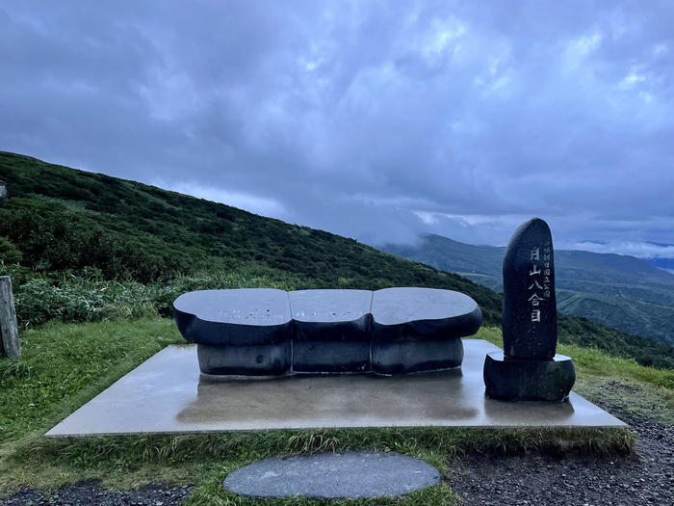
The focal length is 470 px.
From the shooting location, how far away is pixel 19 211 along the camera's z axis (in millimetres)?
13359

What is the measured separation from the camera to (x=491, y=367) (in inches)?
193

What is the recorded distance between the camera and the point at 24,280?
967 cm

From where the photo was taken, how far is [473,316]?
5648 millimetres

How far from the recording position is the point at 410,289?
7.12 meters

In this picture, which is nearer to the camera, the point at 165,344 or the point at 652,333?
the point at 165,344

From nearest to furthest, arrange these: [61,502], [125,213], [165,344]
[61,502], [165,344], [125,213]

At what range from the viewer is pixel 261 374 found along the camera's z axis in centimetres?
563

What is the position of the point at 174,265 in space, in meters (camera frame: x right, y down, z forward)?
(-4.61, 0.36, 13.45)

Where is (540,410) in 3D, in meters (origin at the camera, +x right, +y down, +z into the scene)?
(1.98, 1.52, 4.59)

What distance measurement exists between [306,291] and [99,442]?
3.64m

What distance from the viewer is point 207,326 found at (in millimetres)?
5449

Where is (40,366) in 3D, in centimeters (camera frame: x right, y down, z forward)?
(-384, 147, 614)

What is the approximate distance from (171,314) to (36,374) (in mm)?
3929

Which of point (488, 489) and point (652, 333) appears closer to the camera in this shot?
point (488, 489)

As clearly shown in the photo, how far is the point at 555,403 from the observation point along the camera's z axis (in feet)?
15.7

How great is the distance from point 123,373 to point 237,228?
2171 cm

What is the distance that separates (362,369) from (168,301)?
5.84 metres

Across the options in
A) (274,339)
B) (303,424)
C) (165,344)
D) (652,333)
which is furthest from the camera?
(652,333)

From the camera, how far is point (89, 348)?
6.88m

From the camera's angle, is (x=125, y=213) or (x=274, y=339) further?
(x=125, y=213)

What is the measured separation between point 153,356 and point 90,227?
33.9ft

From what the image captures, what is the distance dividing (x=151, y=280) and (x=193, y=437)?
28.5 feet
